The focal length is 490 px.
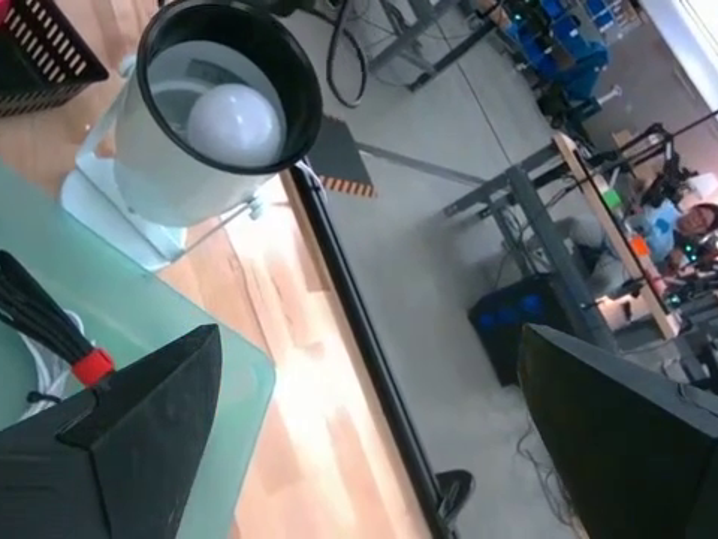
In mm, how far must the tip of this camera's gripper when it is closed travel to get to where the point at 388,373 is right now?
448

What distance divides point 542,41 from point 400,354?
3.963 m

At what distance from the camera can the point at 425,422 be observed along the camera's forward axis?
2.002m

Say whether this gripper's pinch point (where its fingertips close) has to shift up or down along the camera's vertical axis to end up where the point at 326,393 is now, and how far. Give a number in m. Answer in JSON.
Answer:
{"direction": "down", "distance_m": 0.105}

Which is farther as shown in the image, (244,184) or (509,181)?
(509,181)

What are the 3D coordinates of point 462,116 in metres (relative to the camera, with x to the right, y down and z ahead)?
(0.901, -1.335, 4.298)

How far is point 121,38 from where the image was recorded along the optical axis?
0.482 m

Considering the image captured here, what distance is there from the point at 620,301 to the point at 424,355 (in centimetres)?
176.9

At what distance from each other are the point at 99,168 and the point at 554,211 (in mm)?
3453

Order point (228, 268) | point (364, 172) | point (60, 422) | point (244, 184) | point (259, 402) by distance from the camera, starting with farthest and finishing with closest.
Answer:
1. point (364, 172)
2. point (228, 268)
3. point (259, 402)
4. point (244, 184)
5. point (60, 422)

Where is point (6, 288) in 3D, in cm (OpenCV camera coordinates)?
(-19.6, 1.1, 26.0)

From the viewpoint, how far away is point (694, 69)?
3852 millimetres

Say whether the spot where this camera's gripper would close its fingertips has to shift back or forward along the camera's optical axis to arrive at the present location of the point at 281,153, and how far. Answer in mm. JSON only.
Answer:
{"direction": "forward", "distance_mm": 185}

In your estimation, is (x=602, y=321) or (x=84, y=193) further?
(x=602, y=321)

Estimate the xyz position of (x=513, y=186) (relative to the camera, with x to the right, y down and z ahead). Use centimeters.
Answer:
(90.5, -48.7, 291.5)

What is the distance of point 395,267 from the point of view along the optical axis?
238.9 cm

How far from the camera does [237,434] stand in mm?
341

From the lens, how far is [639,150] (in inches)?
116.82

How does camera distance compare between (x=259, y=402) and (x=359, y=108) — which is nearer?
(x=259, y=402)

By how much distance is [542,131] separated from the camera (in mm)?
5272

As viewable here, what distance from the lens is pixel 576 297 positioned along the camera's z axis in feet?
8.933

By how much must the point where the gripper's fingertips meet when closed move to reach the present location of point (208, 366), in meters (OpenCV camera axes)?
(-0.035, 0.001, -0.014)

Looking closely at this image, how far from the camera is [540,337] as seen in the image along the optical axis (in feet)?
0.322

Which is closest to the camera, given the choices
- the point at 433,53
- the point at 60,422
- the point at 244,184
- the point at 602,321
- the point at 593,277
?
the point at 60,422

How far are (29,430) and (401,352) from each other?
6.810ft

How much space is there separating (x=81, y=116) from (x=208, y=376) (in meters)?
0.401

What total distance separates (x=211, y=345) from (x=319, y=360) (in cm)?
40.8
